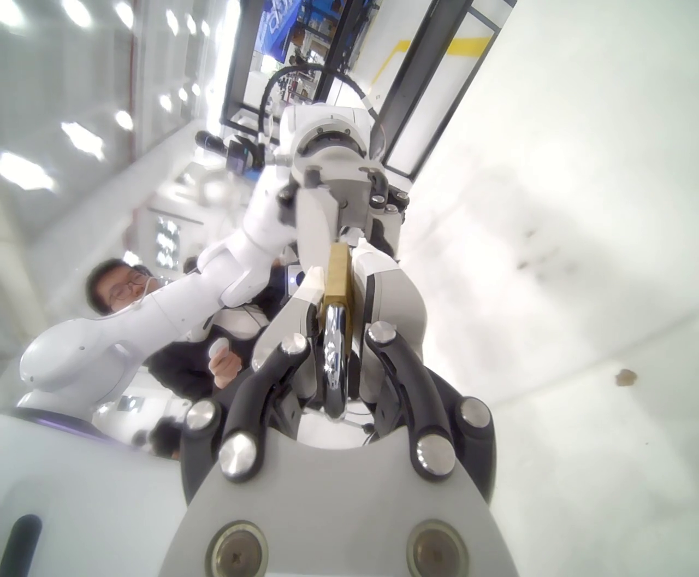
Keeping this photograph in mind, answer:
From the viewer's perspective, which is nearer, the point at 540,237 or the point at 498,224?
the point at 540,237

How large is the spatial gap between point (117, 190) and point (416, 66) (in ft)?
15.673

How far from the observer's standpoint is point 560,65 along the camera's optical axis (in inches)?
10.32

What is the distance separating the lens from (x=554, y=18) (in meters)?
0.277

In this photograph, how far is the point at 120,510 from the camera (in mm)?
244

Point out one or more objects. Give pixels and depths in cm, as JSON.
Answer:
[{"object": "brass lock", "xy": [339, 272], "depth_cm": 11.0}]

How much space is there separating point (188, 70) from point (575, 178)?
6219mm

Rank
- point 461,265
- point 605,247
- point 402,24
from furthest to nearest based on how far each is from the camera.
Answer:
point 402,24 > point 461,265 > point 605,247

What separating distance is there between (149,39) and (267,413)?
559.3 centimetres

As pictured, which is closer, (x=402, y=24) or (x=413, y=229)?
(x=413, y=229)

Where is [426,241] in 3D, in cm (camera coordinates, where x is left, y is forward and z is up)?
(-13.4, 42.7, 5.9)

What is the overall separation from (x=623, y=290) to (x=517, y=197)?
0.144 metres

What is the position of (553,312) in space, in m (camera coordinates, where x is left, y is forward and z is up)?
(-0.188, 0.227, -0.031)

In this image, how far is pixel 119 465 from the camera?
0.278 meters

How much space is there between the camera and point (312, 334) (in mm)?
91

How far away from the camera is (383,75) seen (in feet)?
9.687

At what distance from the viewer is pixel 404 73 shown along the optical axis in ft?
3.977

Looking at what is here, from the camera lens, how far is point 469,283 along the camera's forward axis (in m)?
0.324
